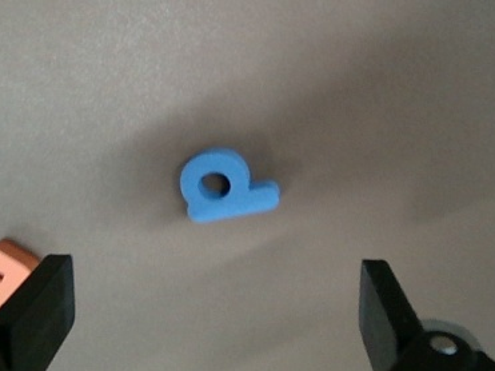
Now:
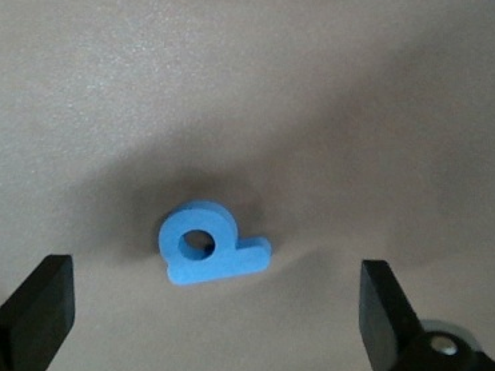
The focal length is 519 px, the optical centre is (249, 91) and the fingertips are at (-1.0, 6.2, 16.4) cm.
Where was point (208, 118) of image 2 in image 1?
[225, 73]
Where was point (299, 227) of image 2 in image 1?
[306, 171]
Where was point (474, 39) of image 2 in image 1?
[463, 3]
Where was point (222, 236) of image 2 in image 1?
[236, 178]
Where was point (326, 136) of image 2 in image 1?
[330, 90]
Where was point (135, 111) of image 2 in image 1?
[159, 67]
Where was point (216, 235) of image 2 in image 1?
[231, 177]
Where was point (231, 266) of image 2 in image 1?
[245, 205]
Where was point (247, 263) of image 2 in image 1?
[259, 202]
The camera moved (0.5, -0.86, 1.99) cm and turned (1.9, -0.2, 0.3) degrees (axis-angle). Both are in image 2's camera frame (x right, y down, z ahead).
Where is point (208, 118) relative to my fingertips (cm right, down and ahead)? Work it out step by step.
Same point in image 1: (225, 73)
Lens distortion: small
Without the rotation = (225, 73) rotated by (-1.9, 0.2, -0.3) degrees = (227, 90)
Shift in y = 90 - 118 = -28 px
Pixels from centre = 90 - 91 = -1 px
Depth = (focal length · move down - pixels from centre · move ahead) / shift = (519 · (-0.86) - (-1) · 1.99) / (-28) = (-446.34 - (-1.99)) / (-28) = -444.35 / (-28) = 15.9 cm
Right of the camera = (x - centre x) · depth / focal length = (208 - 249) · 15.9 / 519 = -1.3 cm
Down from the camera = (y - centre y) · depth / focal length = (118 - 91) · 15.9 / 519 = 0.8 cm
Offset = (right, down, depth) - fingertips = (-1.3, 0.8, 15.9) - (-1.0, 6.2, 16.4) = (-0.3, -5.4, -0.5) cm
Between the fingers? no
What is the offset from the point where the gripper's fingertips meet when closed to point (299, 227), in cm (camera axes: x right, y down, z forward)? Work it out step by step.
Same point in image 1: (306, 171)
Lens distortion: small
Without the rotation = (306, 171) rotated by (-1.9, 0.2, -0.3) degrees = (309, 188)
Shift in y = 188 - 227 = -39 px
Pixels from centre = 188 - 91 = 97 px
Depth = (focal length · move down - pixels from centre · move ahead) / shift = (519 · (-0.86) - 97 · 1.99) / (-39) = (-446.34 - 193.03) / (-39) = -639.37 / (-39) = 16.4 cm
Right of the camera = (x - centre x) · depth / focal length = (299 - 249) · 16.4 / 519 = 1.6 cm
Down from the camera = (y - centre y) · depth / focal length = (227 - 91) · 16.4 / 519 = 4.3 cm
Offset = (right, down, depth) - fingertips = (1.6, 4.3, 16.4) - (-1.0, 6.2, 16.4) = (2.6, -1.9, 0.0) cm
Between the fingers? no
